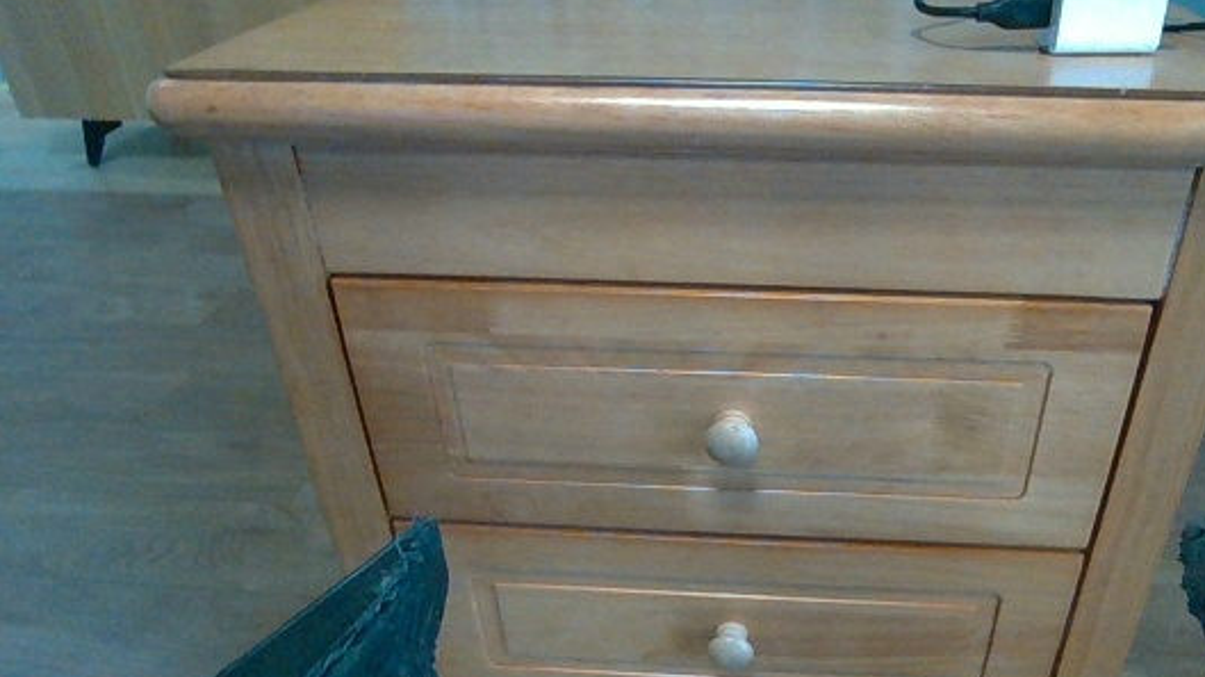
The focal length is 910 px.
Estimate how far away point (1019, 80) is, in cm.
36.0
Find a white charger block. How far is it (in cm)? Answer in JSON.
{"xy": [1108, 10], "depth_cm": 38.8}
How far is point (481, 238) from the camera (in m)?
0.400
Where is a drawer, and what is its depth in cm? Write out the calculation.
Position in the image: (957, 420)
Endpoints: (361, 401), (1119, 426)
Size in the image = sqrt((1119 - 361)^2 + (426 - 401)^2) = 758 px
Actual size: about 37.0 cm
Depth = focal length * actual size / size in the image = 910 * 37.0 / 758 = 44.4 cm
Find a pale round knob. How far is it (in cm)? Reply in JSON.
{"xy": [734, 443], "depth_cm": 42.3}
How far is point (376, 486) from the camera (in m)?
0.483
